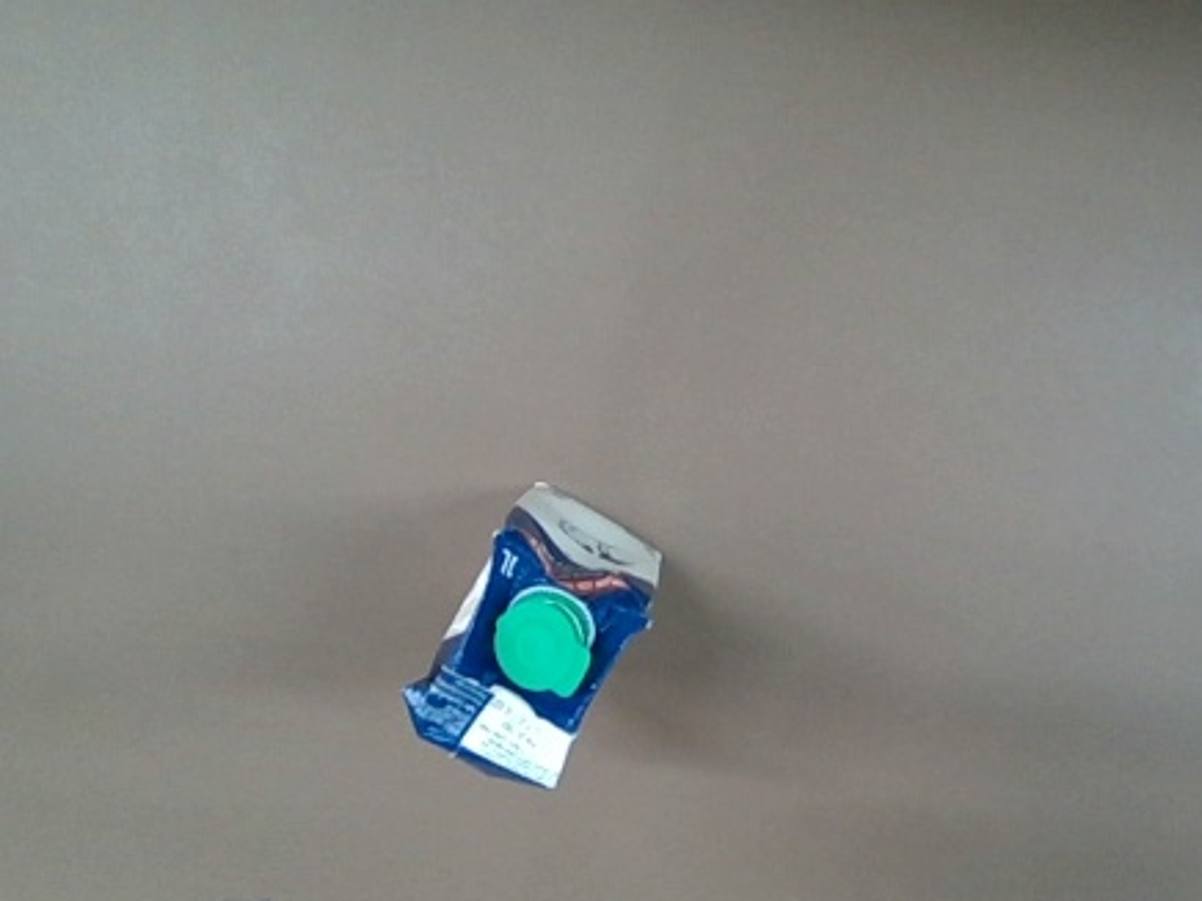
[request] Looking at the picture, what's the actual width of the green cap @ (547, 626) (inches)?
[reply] Around 1.3 in
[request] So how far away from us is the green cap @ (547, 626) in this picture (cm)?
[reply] Around 35.8 cm
